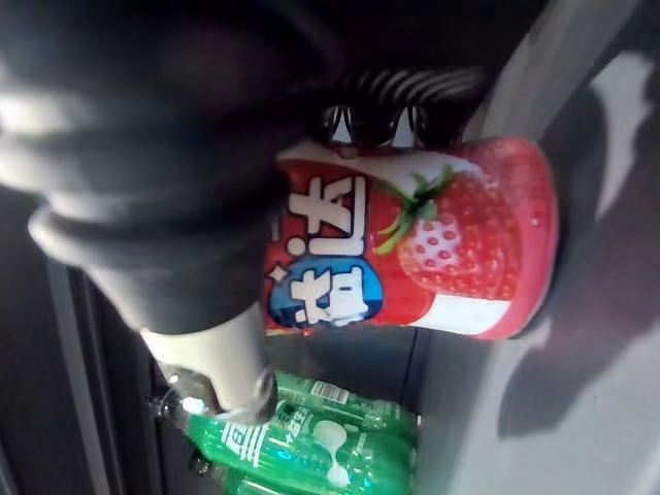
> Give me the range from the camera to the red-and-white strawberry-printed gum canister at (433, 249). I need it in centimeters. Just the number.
8
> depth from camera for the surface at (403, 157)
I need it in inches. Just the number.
3
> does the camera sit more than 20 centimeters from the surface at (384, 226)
no
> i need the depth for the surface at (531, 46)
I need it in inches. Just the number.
5
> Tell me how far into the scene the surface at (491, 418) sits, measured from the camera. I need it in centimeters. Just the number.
11
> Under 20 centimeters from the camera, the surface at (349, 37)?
yes
